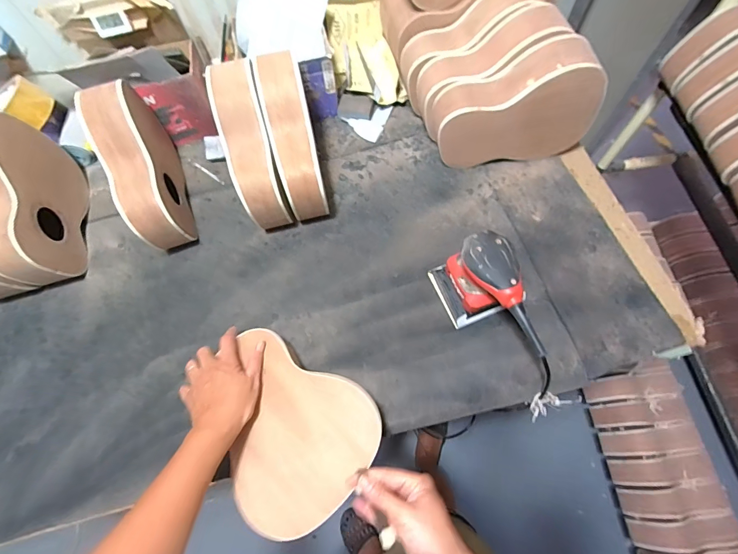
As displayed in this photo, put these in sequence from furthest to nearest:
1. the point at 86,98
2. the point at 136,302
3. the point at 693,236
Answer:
the point at 693,236 → the point at 136,302 → the point at 86,98

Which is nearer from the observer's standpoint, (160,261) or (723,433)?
(160,261)

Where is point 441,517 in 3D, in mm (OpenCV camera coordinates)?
(77, 257, 398)

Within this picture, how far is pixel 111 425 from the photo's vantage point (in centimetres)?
57.3

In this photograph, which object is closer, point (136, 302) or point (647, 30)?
point (136, 302)

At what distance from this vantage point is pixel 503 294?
51.3 centimetres

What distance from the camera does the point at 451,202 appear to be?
2.318 ft

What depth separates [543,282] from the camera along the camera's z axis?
0.633m

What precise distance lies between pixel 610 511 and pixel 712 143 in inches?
43.46

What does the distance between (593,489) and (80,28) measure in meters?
1.740

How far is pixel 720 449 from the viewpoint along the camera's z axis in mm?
1207

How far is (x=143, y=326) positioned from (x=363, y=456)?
43.4 centimetres

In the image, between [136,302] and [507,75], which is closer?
[507,75]

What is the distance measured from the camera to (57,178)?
2.209ft

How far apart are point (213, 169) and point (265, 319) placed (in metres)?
0.356

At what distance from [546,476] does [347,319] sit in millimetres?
1062

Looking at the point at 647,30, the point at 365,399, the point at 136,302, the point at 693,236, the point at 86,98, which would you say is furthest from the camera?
the point at 693,236

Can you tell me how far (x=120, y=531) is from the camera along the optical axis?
332mm

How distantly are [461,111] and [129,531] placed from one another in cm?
67.4

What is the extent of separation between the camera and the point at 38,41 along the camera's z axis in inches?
26.64

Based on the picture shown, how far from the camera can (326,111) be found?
78.4 centimetres

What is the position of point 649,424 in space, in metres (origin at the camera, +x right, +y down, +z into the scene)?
(0.780, 0.409, 1.033)

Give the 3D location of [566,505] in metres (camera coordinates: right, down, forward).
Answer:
(0.639, 0.739, 1.206)
